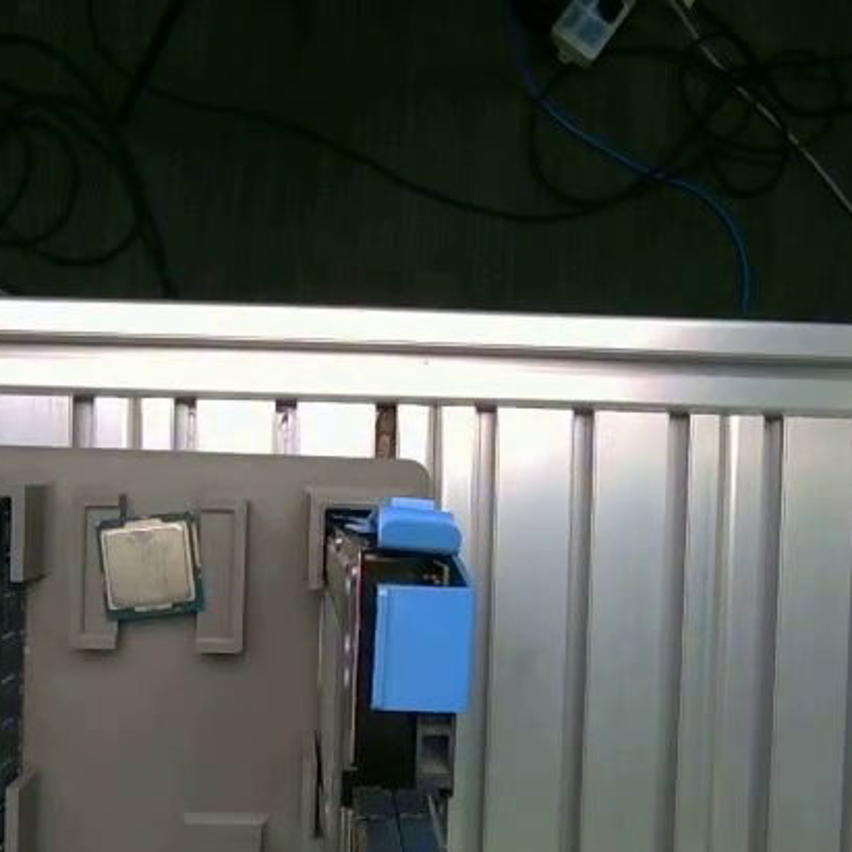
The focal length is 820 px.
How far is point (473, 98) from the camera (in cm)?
114.8
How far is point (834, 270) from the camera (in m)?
1.18
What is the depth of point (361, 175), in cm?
114.4
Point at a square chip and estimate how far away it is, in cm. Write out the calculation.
Pixel: (150, 554)
Edges: (146, 516), (155, 613)
Size in the image = sqrt((155 - 146)**2 + (613 - 516)**2) = 97 px
Physical size ~ 3.6 cm
Distance from the camera = focal length * physical size / size in the image = 820 * 3.6 / 97 = 30.4 cm
